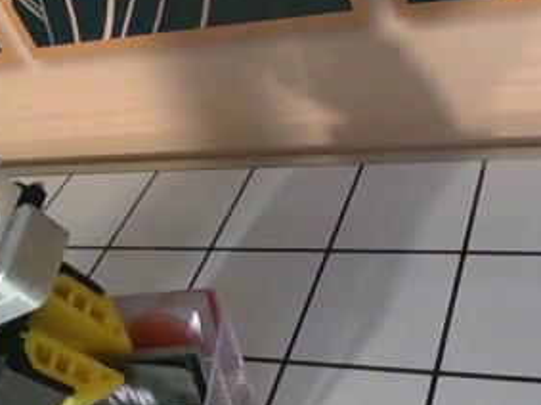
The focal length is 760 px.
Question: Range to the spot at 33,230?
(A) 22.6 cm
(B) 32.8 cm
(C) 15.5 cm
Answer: B

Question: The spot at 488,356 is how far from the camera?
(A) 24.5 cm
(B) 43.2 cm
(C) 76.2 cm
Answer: B

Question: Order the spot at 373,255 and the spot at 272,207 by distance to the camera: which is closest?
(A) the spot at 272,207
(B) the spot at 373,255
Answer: B

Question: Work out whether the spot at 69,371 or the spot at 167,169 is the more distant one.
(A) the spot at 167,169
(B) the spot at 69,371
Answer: A

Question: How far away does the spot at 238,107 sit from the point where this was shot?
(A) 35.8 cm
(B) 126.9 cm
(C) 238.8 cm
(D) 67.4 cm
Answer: D

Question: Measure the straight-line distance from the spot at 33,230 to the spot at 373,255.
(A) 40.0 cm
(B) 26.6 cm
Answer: B

